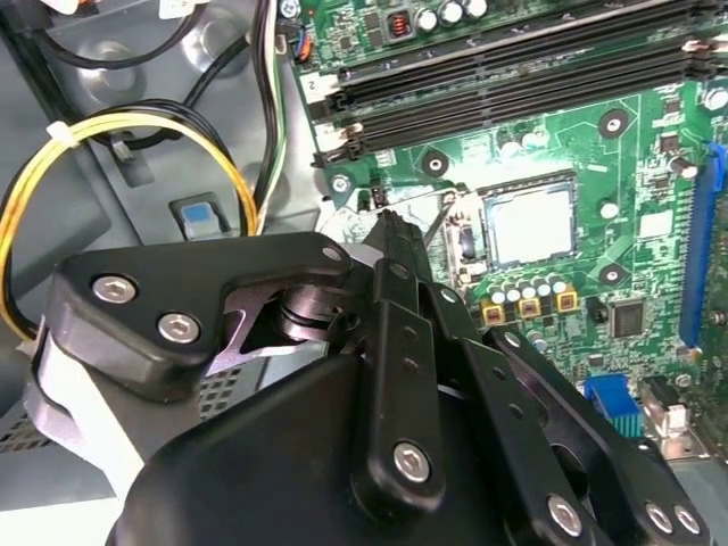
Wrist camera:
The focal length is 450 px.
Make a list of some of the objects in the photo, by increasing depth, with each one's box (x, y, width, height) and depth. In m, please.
yellow and black cable: [0, 113, 258, 227]; 0.136 m
green motherboard: [293, 0, 435, 445]; 0.196 m

